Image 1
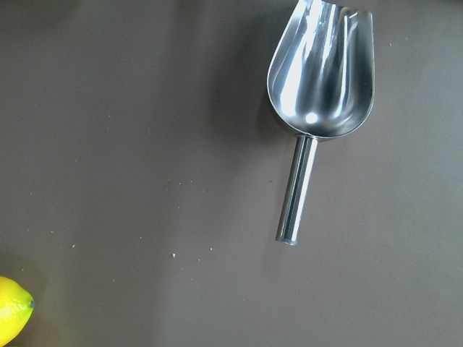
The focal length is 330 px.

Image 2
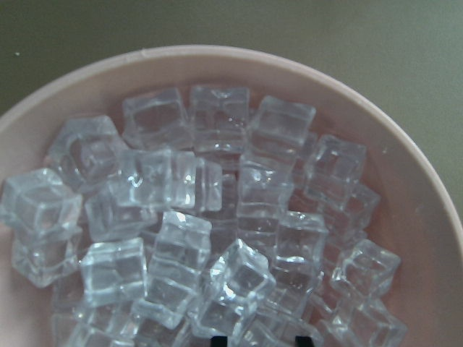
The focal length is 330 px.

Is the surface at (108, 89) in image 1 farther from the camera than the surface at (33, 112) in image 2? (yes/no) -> yes
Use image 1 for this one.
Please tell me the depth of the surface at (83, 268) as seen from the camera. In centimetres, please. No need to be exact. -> 33 centimeters
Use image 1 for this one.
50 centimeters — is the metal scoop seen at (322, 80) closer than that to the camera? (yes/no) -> yes
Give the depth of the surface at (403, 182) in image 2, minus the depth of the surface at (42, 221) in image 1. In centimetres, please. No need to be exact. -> -19 centimeters
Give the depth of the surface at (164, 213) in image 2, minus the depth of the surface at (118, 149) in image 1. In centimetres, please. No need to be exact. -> -18 centimeters
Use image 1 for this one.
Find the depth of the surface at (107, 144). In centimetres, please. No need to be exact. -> 33 centimeters
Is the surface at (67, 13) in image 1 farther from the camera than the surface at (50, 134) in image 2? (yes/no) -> yes
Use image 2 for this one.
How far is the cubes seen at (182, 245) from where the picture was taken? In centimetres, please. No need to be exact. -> 14 centimeters
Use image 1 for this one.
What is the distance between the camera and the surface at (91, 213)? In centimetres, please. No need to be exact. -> 33 centimeters
